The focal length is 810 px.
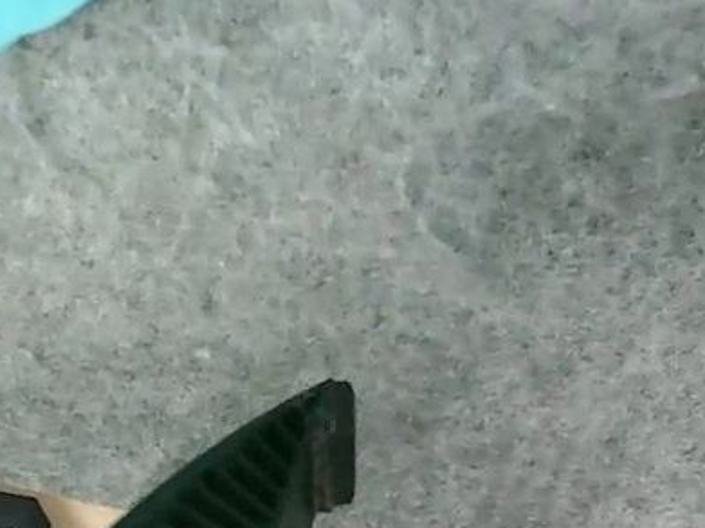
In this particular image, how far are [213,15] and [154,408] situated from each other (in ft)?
0.27

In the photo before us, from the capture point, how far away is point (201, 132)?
0.15 m

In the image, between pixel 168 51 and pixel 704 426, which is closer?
pixel 168 51

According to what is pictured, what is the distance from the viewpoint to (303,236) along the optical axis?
158 millimetres

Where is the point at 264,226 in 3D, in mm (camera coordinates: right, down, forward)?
(-17, -7, 158)

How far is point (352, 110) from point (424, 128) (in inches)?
0.53

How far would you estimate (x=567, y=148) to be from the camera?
0.488 ft

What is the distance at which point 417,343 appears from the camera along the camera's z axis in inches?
6.54

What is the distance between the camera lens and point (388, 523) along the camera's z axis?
7.21 inches

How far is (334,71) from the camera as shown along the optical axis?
0.15 meters

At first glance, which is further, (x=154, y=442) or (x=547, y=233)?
(x=154, y=442)

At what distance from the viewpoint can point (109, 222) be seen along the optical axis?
160 millimetres

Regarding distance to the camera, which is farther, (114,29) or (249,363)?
(249,363)

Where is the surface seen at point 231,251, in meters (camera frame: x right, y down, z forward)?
(-0.023, -0.002, 0.160)

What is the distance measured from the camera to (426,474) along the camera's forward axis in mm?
178

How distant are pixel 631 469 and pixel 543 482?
20 millimetres

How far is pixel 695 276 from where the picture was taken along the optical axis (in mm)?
157

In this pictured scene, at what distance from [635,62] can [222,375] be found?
101 mm

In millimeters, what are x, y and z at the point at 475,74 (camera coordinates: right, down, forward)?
(22, -34, 145)
